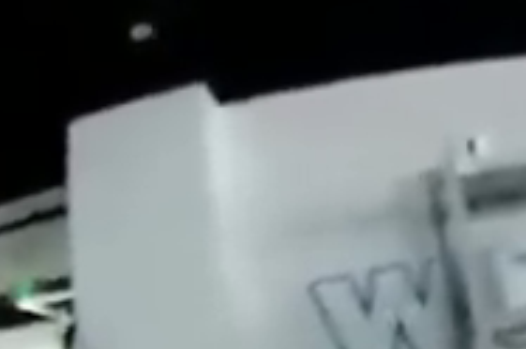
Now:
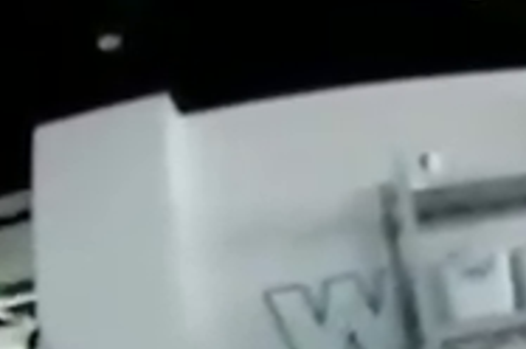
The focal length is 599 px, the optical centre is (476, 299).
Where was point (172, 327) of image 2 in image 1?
[214, 321]
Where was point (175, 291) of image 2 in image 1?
[216, 284]
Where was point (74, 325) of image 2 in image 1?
[112, 320]
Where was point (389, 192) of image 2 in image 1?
[436, 179]
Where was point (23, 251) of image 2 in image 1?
[61, 247]
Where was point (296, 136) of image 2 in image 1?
[338, 124]
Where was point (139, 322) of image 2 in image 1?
[179, 316]
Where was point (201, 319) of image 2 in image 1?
[243, 312]
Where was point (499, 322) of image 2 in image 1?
out of view
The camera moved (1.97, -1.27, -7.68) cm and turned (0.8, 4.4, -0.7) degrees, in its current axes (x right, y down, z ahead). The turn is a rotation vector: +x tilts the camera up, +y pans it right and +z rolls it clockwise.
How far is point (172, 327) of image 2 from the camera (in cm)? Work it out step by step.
Match in image 1: (214, 321)
Lens distortion: too large to triangulate
Estimated depth ≈ 227.7 cm
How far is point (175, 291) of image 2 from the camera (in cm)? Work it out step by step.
Match in image 1: (216, 284)
Lens distortion: too large to triangulate
Estimated depth ≈ 230.0 cm
